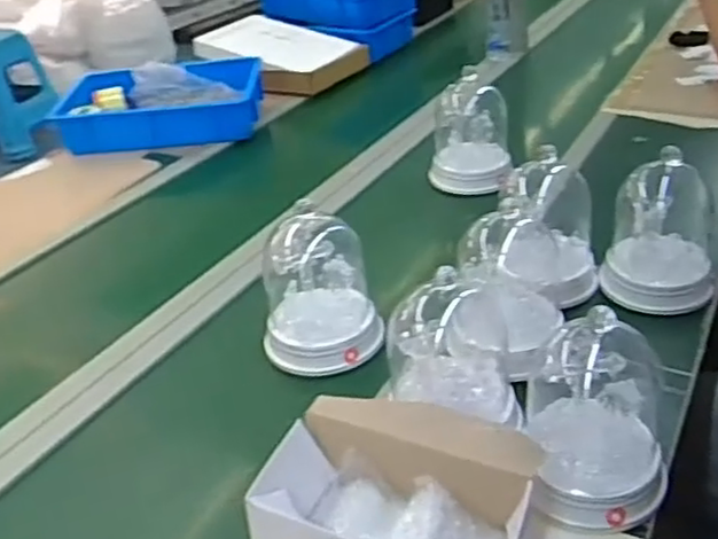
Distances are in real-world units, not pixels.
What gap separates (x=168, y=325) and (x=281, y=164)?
0.905 m

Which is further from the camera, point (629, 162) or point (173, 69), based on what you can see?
point (173, 69)

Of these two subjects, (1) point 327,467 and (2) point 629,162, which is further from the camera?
(2) point 629,162

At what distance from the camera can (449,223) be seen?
1.449m

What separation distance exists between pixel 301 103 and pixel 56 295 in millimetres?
708

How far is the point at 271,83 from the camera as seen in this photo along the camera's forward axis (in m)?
1.935

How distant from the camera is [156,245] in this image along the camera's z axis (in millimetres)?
1826

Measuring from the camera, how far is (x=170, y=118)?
65.41 inches

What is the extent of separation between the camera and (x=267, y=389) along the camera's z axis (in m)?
1.023

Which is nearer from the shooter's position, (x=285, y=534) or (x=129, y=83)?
(x=285, y=534)

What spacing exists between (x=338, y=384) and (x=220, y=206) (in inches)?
37.01

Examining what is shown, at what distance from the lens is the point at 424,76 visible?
7.429 ft

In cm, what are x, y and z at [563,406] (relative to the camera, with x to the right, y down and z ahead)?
(20.7, 13.9, 75.8)

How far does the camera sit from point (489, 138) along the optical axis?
140.1 centimetres

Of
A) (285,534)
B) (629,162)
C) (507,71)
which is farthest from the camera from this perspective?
(507,71)

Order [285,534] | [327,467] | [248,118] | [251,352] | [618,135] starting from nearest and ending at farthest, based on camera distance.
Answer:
[285,534]
[327,467]
[251,352]
[618,135]
[248,118]

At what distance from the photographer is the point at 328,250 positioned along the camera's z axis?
1016 mm

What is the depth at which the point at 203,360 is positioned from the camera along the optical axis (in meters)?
1.028

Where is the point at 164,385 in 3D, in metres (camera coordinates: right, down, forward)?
(-0.251, 0.151, 1.026)

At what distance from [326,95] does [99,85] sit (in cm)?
53.7

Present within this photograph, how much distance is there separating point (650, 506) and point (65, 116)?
148.1cm

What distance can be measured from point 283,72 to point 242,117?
12.49 inches

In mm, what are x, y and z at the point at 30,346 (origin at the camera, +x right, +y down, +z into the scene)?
(-699, 166, 1718)
